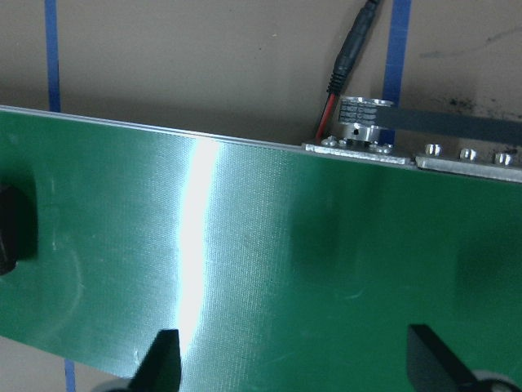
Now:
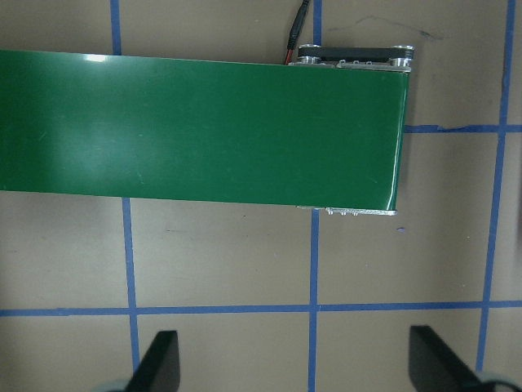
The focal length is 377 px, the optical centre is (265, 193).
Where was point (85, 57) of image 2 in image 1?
out of view
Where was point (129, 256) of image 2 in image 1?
[73, 377]
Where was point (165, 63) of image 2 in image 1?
[71, 125]
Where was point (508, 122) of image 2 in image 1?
out of view
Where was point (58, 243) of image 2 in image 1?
out of view
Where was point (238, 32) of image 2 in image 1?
[240, 56]
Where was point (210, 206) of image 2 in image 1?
hidden
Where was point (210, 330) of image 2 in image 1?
out of view
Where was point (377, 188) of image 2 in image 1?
out of view
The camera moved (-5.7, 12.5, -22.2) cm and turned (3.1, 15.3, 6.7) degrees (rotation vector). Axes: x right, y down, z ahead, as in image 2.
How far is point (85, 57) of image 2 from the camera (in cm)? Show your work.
Same point in image 1: out of view, so can't triangulate
Depth by eye: about 39.3 cm
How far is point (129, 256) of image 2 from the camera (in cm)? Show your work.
Same point in image 1: (73, 377)
Lens distortion: small
Corrected for the turn = (73, 377) rotated by (-3.1, -15.3, -6.7) degrees = (-56, 476)
Shift in y = 476 - 256 = 220 px
Pixels from centre = 476 - 193 = 283 px
Depth = (focal length * move down - pixels from centre * move ahead) / shift = (377 * 12.5 - 283 * (-22.2)) / 220 = (4712.5 - (-6282.6)) / 220 = 10995.1 / 220 = 50.0 cm
